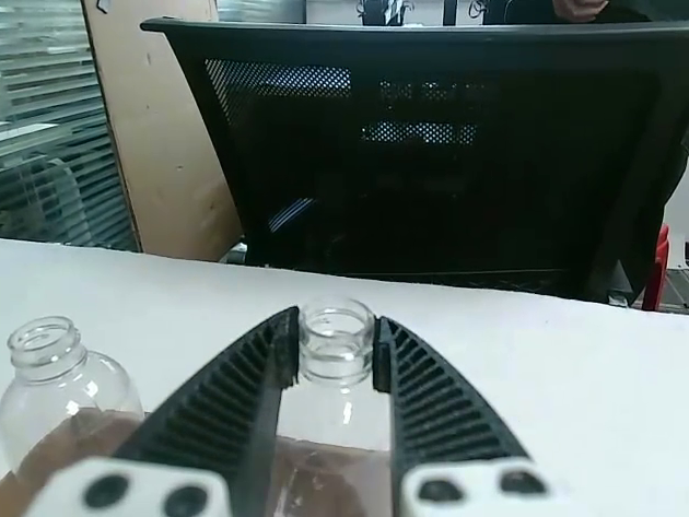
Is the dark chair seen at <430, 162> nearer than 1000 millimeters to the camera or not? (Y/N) Y
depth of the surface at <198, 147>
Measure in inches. 48.5
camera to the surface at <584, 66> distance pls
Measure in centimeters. 35.2
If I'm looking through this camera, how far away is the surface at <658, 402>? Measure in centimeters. 27.6
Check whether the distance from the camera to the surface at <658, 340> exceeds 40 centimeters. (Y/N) N
